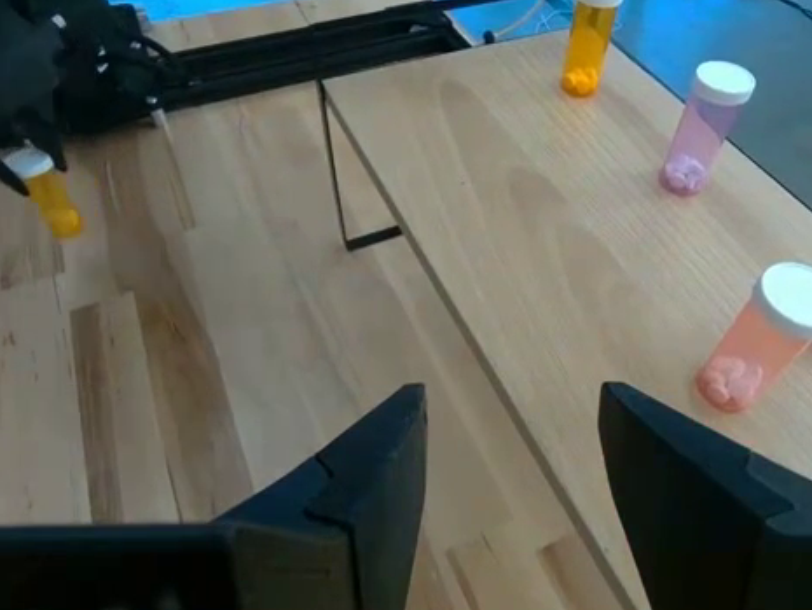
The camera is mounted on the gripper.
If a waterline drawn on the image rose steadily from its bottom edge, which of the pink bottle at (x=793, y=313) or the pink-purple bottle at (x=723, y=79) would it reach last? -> the pink-purple bottle
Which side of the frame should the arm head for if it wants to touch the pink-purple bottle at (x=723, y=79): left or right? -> right
